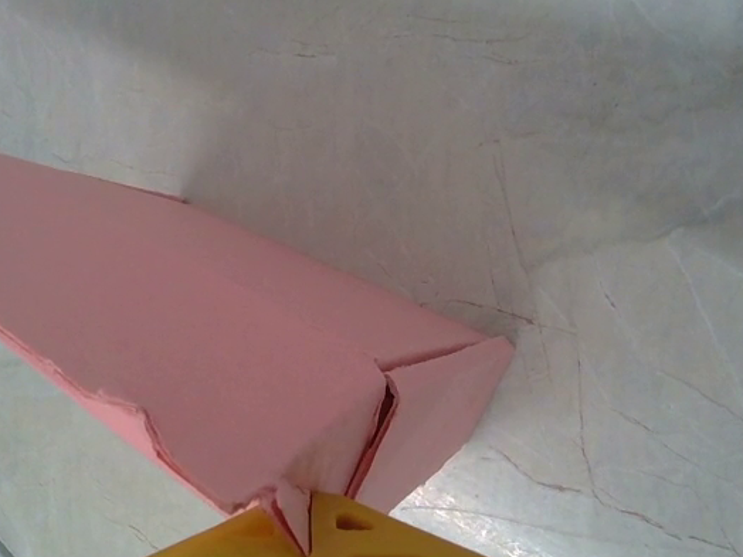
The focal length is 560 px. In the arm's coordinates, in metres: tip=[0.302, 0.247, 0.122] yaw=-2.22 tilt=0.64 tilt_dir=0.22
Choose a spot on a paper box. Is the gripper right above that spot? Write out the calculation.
Paper box: pixel (163, 318)
Where the gripper would land: (399, 457)
Error right in the picture ≈ -0.028 m
Error up in the picture ≈ 0.035 m
Picture right, in the arm's axes = (cos(yaw), sin(yaw)) = (cos(-2.22), sin(-2.22)) = (-0.605, -0.797)
Picture up, in the arm's axes = (-sin(yaw), cos(yaw)) = (0.797, -0.605)
Move = error right * picture right + error up * picture up = -0.028 * (-0.605, -0.797) + 0.035 * (0.797, -0.605) = (0.045, 0.001) m
Target = tip + move = (0.302, 0.247) + (0.045, 0.001) = (0.347, 0.248) m
Length of the move = sqrt(0.045^2 + 0.001^2) = 0.045 m
Lined up (within 0.02 m)? 0.045 >= 0.02, so no
